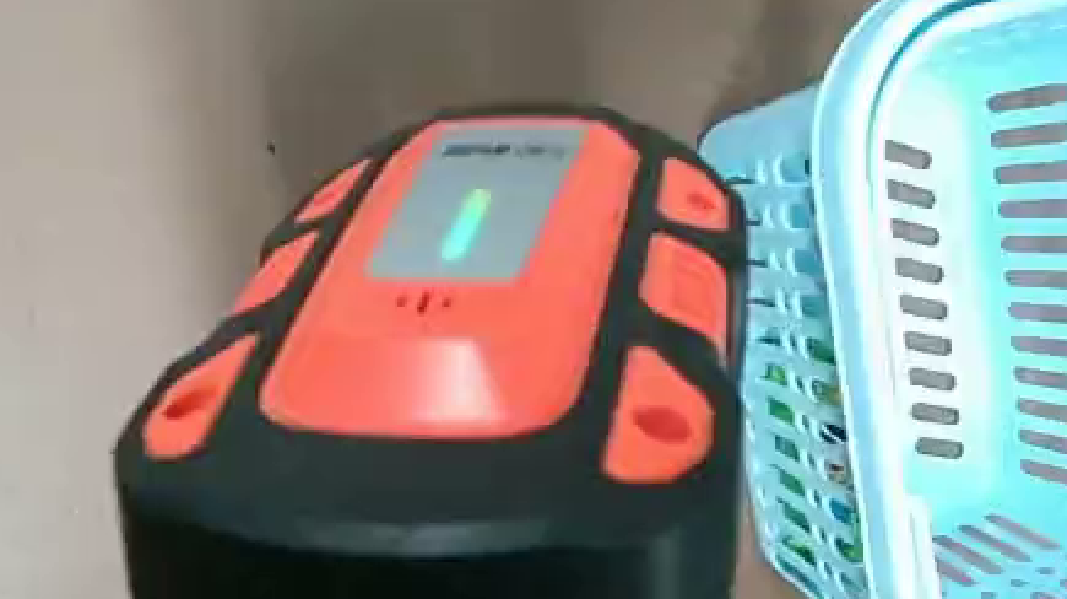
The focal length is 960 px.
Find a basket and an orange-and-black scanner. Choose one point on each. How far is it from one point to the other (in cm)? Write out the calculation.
Basket: pixel (1028, 369), depth ≈ 53.7 cm
Orange-and-black scanner: pixel (428, 497), depth ≈ 7.9 cm
Gap across the image ≈ 29.1 cm
Depth gap = 53.7 − 7.9 = 45.8 cm
Distance = √(gap across the image² + depth gap²) = √(29.1² + 45.8²) = 54.3 cm
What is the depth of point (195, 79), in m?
0.41
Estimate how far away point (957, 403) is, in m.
0.57
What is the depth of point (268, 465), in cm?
8.4
